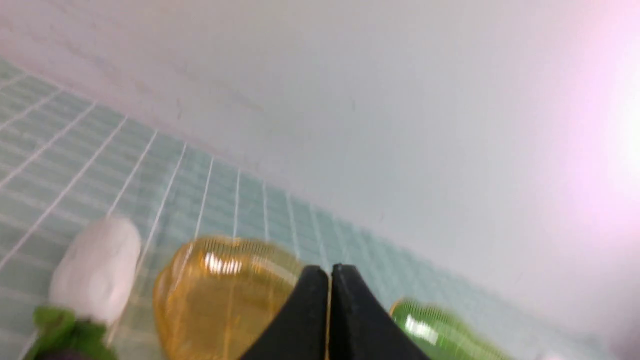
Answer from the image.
Would the point at (323, 128) be more than 100 centimetres from the camera in this shot?
=> No
Estimate the distance between the camera and the point at (544, 22). (Unit: cm) Answer in a sentence.
=> As far as I can tell, the point at (544, 22) is 69.9 centimetres from the camera.
How do the point at (511, 198) and the point at (220, 215) compare, which is closer to the camera? Answer in a sentence.
=> Of the point at (511, 198) and the point at (220, 215), the shallower in depth is the point at (220, 215).
So how far away from us is the point at (273, 97) in this picture? (Unit: cm) Answer in a sentence.
=> From where the picture was taken, the point at (273, 97) is about 72.3 centimetres away.
how far away is the point at (354, 117) from the point at (544, 22)
(Unit: cm) Answer in a sentence.
=> The straight-line distance between the point at (544, 22) and the point at (354, 117) is 32.5 centimetres.
Compare the point at (21, 172) with the point at (354, 117): which one is closer to the camera? Answer in a sentence.
=> Of the point at (21, 172) and the point at (354, 117), the one in front from the camera's view is the point at (21, 172).
